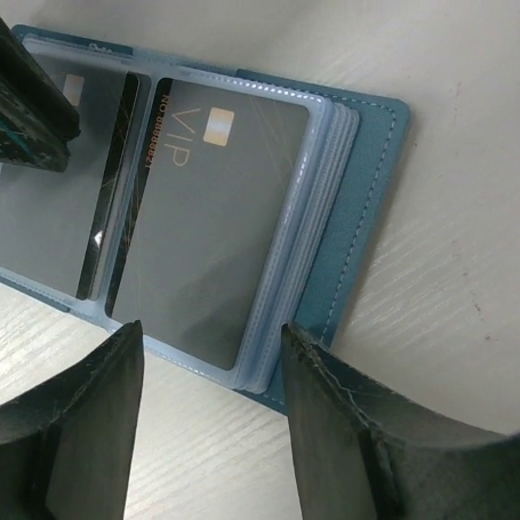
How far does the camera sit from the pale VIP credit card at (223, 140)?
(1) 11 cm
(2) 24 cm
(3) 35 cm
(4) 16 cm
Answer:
(4) 16 cm
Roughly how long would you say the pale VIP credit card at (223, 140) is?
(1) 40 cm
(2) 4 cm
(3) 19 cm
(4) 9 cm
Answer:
(4) 9 cm
